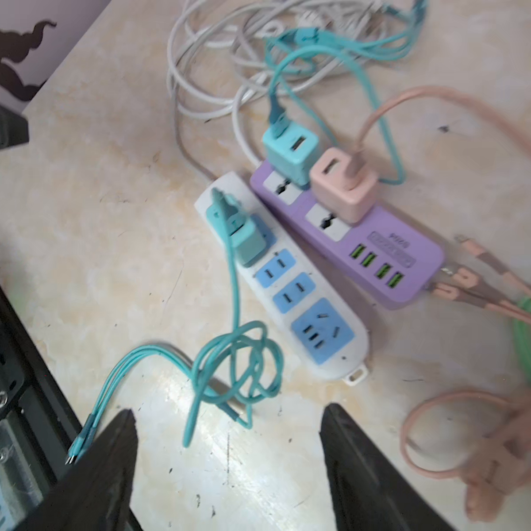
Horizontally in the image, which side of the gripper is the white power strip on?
Right.
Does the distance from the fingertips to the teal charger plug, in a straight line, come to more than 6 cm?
Yes.
